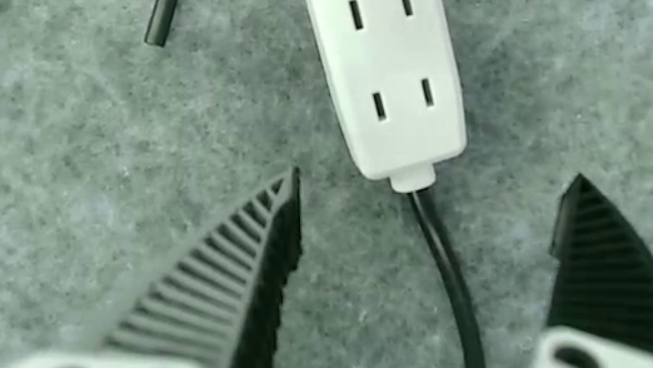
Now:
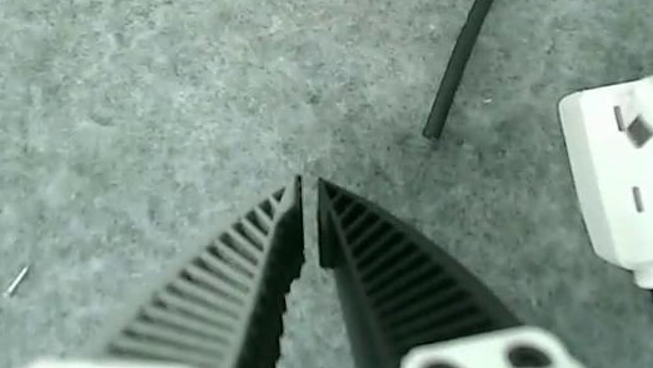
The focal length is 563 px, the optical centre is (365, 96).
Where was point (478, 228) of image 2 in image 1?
[223, 144]
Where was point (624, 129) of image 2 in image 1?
[364, 26]
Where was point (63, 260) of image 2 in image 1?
out of view
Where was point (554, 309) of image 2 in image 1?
[307, 222]
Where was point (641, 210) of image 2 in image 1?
[383, 118]
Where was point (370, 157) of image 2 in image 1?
[85, 73]
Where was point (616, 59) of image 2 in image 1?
out of view
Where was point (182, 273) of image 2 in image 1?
on the gripper
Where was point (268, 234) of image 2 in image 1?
on the gripper
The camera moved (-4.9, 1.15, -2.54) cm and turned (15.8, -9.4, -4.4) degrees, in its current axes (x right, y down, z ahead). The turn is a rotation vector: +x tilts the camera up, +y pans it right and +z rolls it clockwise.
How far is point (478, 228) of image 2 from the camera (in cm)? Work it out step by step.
Same point in image 1: (223, 144)
Lens distortion: small
Corrected for the turn = (223, 144) rotated by (-15.8, 9.4, 4.4) degrees = (304, 297)
Shift in x = 304 - 478 = -174 px
Pixels from centre = 304 - 365 = -61 px
Depth = (focal length · move right - pixels from centre · move ahead) / shift = (563 · (-4.9) - (-61) · (-2.54)) / (-174) = (-2758.7 - 154.94) / (-174) = -2913.64 / (-174) = 16.7 cm
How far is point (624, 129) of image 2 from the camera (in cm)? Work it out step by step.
Same point in image 1: (364, 26)
Lens distortion: small
Corrected for the turn = (364, 26) rotated by (-15.8, 9.4, 4.4) degrees = (457, 186)
Shift in x = 457 - 624 = -167 px
Pixels from centre = 457 - 365 = 92 px
Depth = (focal length · move right - pixels from centre · move ahead) / shift = (563 · (-4.9) - 92 · (-2.54)) / (-167) = (-2758.7 - (-233.68)) / (-167) = -2525.02 / (-167) = 15.1 cm
